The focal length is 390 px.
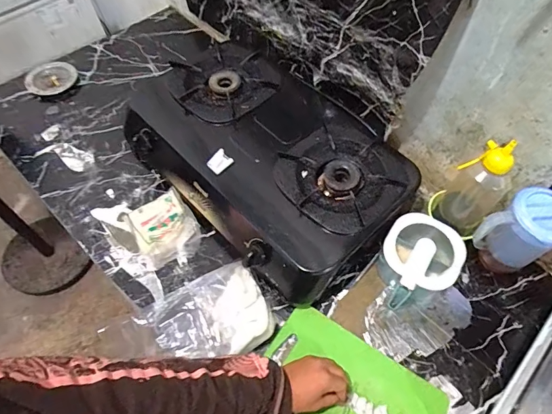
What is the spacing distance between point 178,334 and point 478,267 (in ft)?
1.942

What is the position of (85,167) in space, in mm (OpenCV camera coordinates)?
(-435, -92, 934)

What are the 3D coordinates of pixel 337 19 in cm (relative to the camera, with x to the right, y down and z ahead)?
(12.1, -36.7, 74.9)

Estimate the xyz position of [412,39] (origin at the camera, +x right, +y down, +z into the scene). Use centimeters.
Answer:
(23.2, -28.4, 63.7)

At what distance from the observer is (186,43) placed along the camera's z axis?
1.243m

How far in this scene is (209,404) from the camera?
1.580 ft

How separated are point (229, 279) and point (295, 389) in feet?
0.754

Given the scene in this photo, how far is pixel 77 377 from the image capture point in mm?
395

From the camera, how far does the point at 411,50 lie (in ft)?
2.103

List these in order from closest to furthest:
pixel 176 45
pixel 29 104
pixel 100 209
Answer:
pixel 100 209, pixel 29 104, pixel 176 45

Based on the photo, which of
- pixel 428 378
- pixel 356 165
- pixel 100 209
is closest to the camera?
pixel 428 378

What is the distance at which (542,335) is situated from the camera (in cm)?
63.0

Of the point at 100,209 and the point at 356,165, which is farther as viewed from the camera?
the point at 100,209

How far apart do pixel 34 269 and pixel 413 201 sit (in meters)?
1.637

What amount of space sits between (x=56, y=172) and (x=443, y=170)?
859mm

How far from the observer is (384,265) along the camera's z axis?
752 millimetres

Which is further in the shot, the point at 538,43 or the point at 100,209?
the point at 100,209

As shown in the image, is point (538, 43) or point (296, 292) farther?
point (296, 292)

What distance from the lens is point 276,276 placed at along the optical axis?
700 millimetres

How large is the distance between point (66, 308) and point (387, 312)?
1503 mm

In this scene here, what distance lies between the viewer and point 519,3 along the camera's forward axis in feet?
1.645

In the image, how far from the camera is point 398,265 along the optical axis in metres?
0.671

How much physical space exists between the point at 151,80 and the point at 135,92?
52mm
